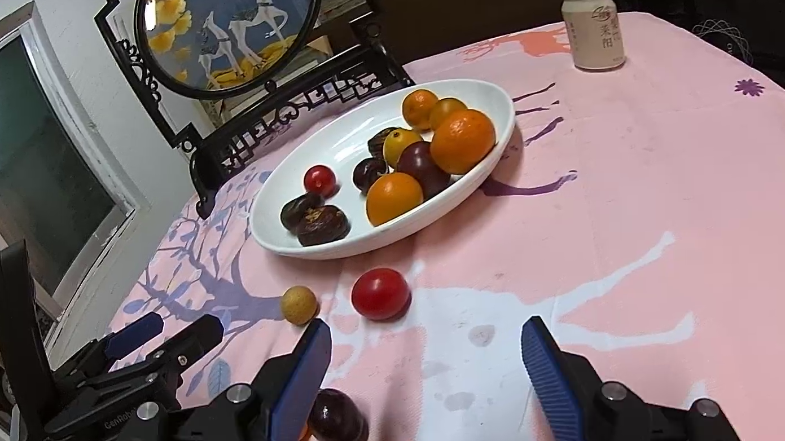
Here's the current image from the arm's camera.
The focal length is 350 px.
[request] From this photo, how wide is the red tomato at <381, 295>?
[reply] About 3.2 centimetres across.
[request] Which would the camera see as farther away: the can at <588, 12> or the red tomato at <381, 295>?
[reply] Probably the can.
[request] Any idea how far the red tomato at <381, 295> is from the white ceramic plate at <341, 145>?
[reply] About 25.2 centimetres.
